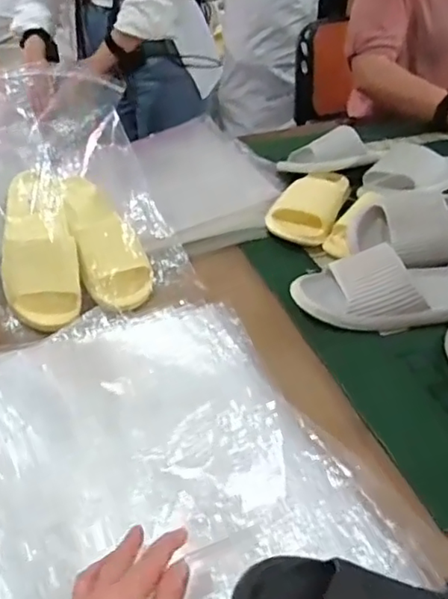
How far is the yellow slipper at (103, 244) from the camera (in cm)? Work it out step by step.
Edges: (78, 176), (123, 312)
True size across the view ~ 21.5 cm
Apparent size = sqrt((123 - 78)**2 + (312 - 176)**2) = 143 px
Focal length ~ 580 px
Depth = focal length * true size / apparent size = 580 * 21.5 / 143 = 87.2 cm
